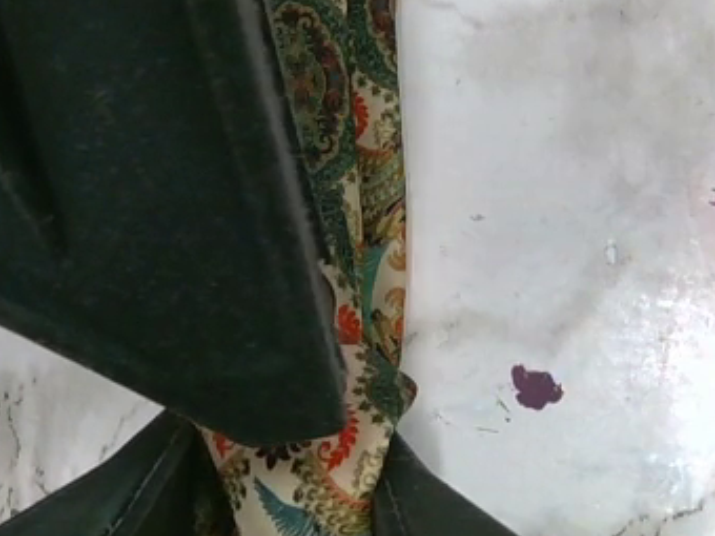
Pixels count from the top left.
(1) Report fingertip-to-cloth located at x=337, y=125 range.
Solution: 5.7 cm
